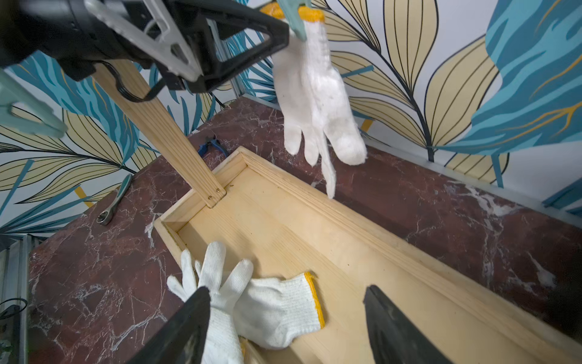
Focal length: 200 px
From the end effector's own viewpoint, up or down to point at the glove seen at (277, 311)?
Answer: It's down.
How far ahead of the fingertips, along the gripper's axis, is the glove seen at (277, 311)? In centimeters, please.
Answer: Looks like 11.9 cm.
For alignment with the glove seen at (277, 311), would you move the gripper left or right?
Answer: Looks like left.
